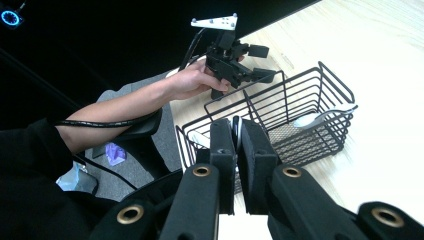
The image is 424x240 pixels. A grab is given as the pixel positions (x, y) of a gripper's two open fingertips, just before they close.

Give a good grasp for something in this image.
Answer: [[253, 88], [269, 108]]

